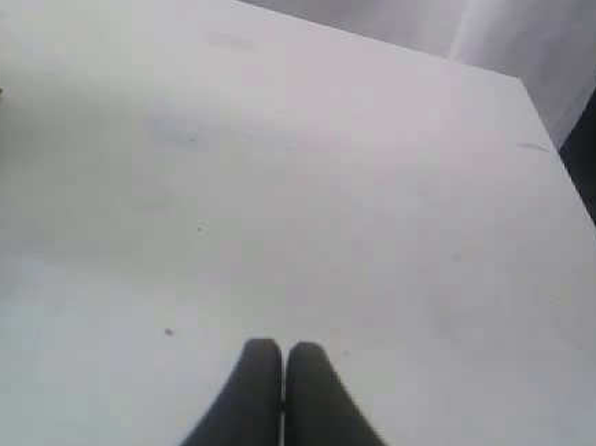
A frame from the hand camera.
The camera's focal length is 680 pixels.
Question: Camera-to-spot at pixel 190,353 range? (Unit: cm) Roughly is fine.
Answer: Approximately 33 centimetres

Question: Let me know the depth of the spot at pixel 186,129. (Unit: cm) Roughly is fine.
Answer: Approximately 49 centimetres

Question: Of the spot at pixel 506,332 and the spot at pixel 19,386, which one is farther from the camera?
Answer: The spot at pixel 506,332

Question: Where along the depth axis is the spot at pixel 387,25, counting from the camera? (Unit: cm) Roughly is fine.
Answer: Approximately 79 centimetres

